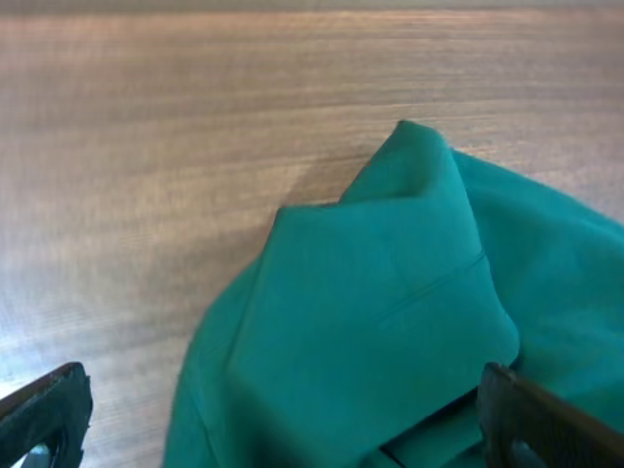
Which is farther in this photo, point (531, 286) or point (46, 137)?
point (46, 137)

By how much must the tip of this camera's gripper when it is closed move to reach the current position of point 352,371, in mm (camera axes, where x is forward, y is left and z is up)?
(63, -22, -17)

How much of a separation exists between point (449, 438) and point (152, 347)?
14.1 cm

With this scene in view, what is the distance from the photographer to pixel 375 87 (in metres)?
0.309

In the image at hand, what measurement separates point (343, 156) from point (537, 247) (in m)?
0.124

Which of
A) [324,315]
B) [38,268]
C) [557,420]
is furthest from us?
[38,268]

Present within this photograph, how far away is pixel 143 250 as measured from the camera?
22.3 cm

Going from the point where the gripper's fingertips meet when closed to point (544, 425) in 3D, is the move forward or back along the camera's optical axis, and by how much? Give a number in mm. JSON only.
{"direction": "back", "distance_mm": 21}

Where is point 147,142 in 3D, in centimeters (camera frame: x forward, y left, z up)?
(25.1, 10.0, 5.6)

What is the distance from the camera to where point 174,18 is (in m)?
0.296

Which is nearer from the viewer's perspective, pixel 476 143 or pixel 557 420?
pixel 557 420

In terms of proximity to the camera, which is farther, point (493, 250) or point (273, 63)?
point (273, 63)

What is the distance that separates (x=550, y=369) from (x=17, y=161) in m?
0.288

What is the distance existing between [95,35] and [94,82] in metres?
0.041

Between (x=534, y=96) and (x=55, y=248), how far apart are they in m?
0.354

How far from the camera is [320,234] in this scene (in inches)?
6.64

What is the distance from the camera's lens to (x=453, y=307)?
16.4 cm

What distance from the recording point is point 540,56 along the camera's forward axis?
0.362m

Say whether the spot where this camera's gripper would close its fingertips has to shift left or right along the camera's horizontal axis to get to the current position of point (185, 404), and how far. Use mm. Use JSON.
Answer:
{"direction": "left", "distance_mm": 46}

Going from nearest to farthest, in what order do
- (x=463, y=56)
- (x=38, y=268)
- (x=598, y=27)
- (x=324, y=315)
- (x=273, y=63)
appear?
(x=324, y=315), (x=38, y=268), (x=273, y=63), (x=463, y=56), (x=598, y=27)

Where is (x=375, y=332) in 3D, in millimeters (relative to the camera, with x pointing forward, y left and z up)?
(161, -24, -37)

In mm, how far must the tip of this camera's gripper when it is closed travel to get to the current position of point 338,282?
73

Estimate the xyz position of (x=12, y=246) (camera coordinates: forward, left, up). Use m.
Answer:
(0.209, 0.156, -0.006)

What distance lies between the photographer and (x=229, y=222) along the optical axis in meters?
0.241

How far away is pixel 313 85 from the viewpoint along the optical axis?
0.975 ft

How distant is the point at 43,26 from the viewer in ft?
0.887

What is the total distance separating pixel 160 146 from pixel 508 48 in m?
0.295
